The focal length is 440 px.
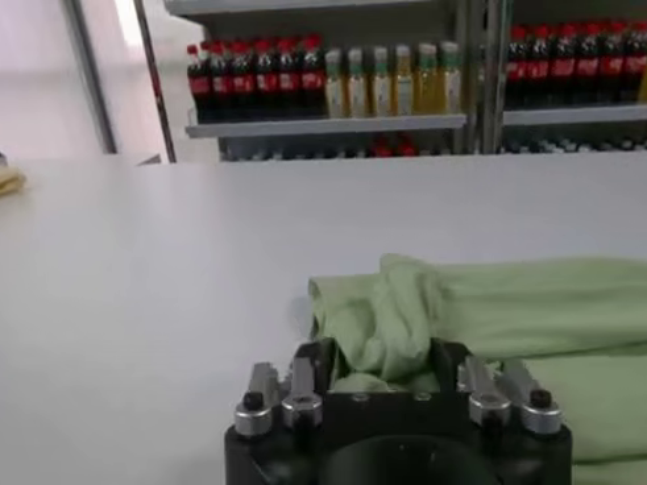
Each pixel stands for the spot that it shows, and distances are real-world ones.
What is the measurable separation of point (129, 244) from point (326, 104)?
3.498 feet

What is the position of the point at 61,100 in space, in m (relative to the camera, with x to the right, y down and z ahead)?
(-1.209, -0.655, 2.106)

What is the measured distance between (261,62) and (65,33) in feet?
3.924

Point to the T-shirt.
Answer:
(382, 330)

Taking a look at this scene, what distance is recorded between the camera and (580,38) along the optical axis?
113.4cm

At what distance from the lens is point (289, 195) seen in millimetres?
440

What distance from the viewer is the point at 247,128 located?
1.391 meters

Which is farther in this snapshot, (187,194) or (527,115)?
(527,115)

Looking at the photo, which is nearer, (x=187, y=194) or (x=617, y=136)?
(x=187, y=194)

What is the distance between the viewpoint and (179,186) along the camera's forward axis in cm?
51.0

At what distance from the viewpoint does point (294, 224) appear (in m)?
0.375

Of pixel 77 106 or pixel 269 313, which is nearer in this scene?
pixel 269 313

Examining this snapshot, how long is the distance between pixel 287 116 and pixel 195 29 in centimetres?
65.5

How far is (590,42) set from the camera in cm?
111.8

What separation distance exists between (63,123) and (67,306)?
87.16 inches

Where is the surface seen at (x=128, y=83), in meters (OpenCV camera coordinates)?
(-0.905, -0.739, 2.103)

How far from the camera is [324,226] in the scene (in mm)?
364

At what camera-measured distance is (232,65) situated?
1344 mm
